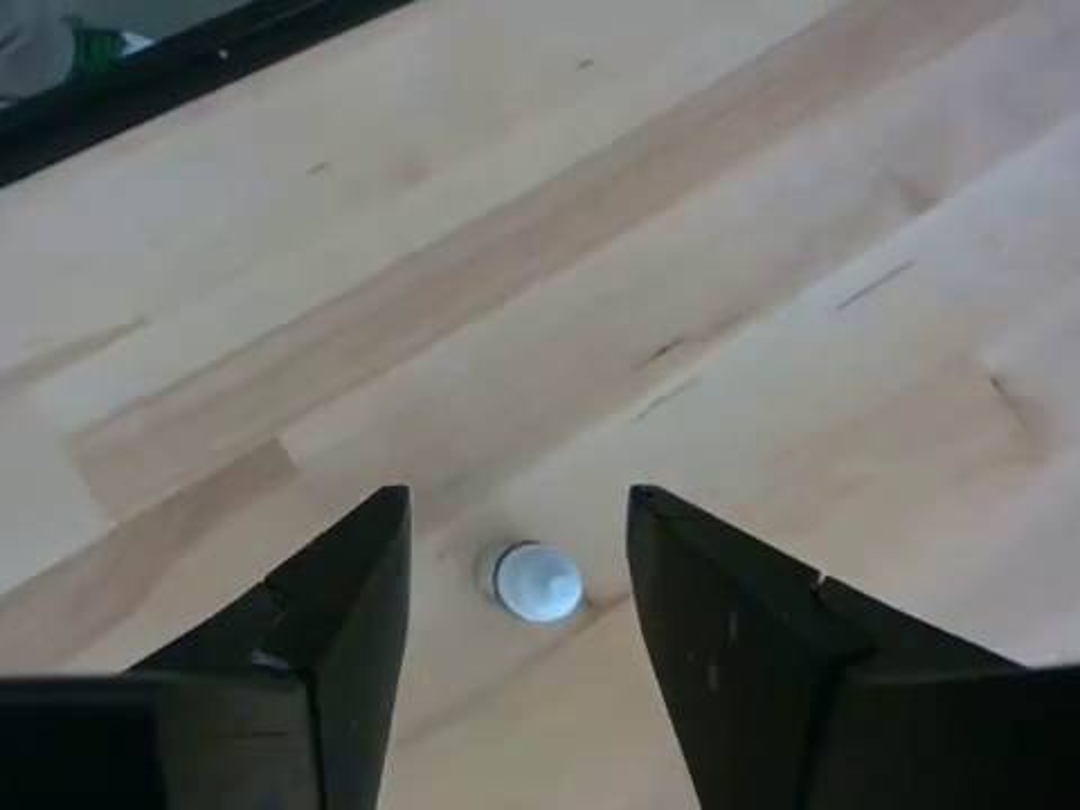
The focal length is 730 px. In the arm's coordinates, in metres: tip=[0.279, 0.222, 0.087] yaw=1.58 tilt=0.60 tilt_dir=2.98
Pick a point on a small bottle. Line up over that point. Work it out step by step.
Small bottle: pixel (529, 577)
Spot straight below the gripper: (464, 548)
Error right in the image ≈ 0.011 m
Error up in the image ≈ -0.008 m
Image right, in the arm's axes = (cos(yaw), sin(yaw)) = (cos(1.58), sin(1.58)) = (-0.009, 1.000)
Image up, in the arm's axes = (-sin(yaw), cos(yaw)) = (-1.000, -0.009)
Move = error right × image right + error up × image up = 0.011 × (-0.009, 1.000) + (-0.008) × (-1.000, -0.009) = (0.008, 0.011) m
New position = tip + move = (0.279, 0.222) + (0.008, 0.011) = (0.287, 0.233) m
Length of the move = √(0.008² + 0.011²) = 0.014 m
Lined up before the move (within 0.02 m)? 0.014 < 0.02, so yes
